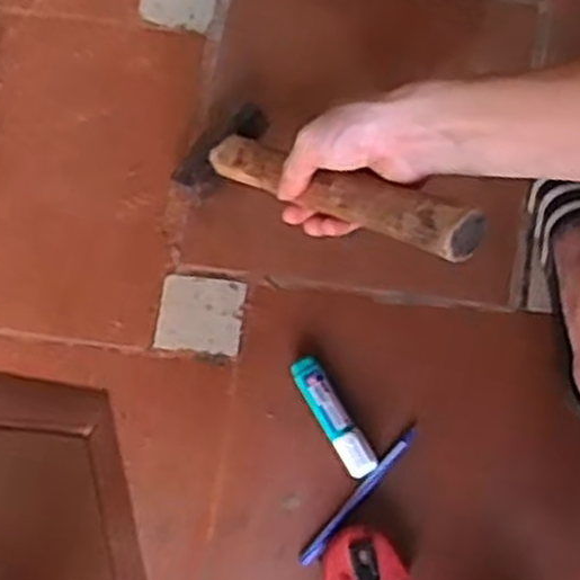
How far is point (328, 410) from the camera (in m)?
0.72
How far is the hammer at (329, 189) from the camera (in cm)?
65.7
